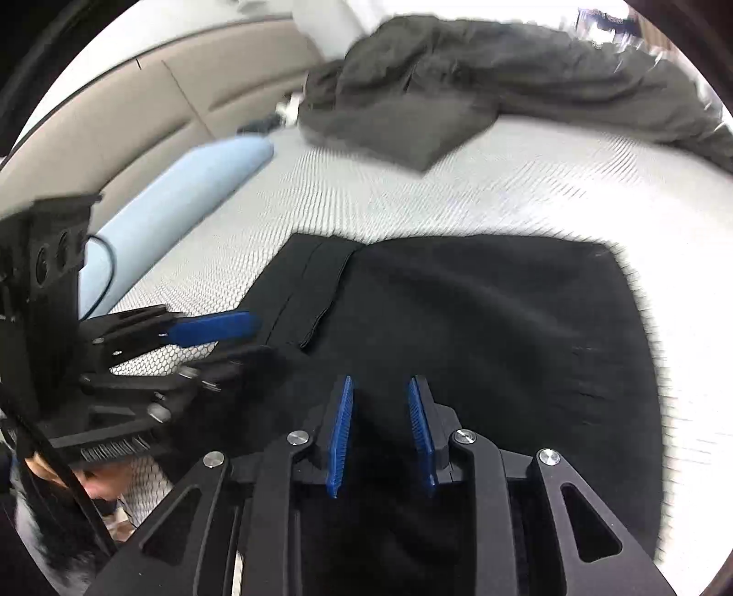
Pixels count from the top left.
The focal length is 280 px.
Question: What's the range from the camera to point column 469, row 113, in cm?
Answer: Close to 48.0 centimetres.

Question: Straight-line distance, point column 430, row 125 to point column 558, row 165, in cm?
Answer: The distance is about 26.5 centimetres.

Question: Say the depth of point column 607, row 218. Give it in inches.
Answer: It's roughly 9.7 inches from the lens.

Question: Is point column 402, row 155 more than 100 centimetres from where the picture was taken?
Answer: No

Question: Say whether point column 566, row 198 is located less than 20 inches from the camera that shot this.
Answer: Yes

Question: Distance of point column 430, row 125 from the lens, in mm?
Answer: The depth is 471 millimetres.

